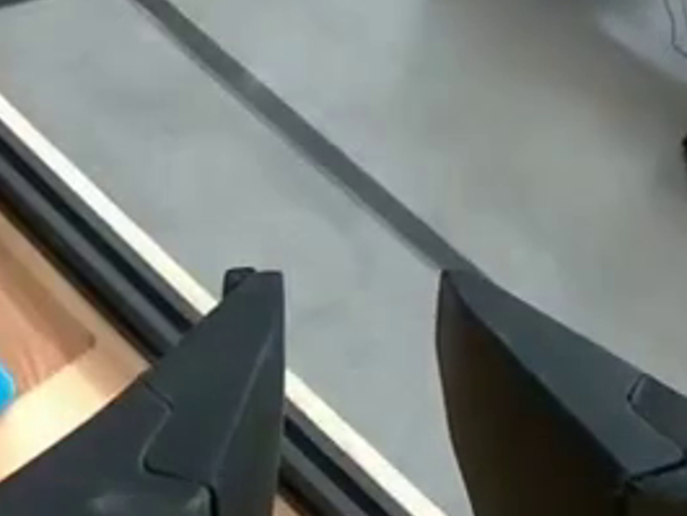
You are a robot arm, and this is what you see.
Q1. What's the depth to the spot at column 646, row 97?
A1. Close to 238.6 centimetres.

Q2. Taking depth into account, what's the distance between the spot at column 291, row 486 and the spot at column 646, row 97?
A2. It's about 232.1 centimetres.

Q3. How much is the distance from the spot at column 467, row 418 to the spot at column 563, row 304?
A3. I'd say 167.5 centimetres.

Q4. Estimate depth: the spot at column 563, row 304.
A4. Estimated at 171.8 centimetres.

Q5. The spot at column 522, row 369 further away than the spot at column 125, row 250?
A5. No.

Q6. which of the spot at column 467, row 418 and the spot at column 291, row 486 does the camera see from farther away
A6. The spot at column 291, row 486 is more distant.

